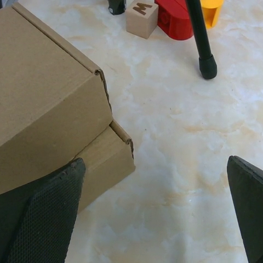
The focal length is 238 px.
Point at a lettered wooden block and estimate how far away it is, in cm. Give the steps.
Pixel: (142, 18)
Edges: (126, 19), (157, 19)
Size in pixels = 157 - 126 = 31 px
True size ≈ 3.8 cm
Depth = focal length · true size / size in pixels = 238 · 3.8 / 31 = 29.2 cm
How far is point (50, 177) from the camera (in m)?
0.104
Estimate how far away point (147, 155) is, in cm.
22.6
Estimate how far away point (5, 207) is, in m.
0.069
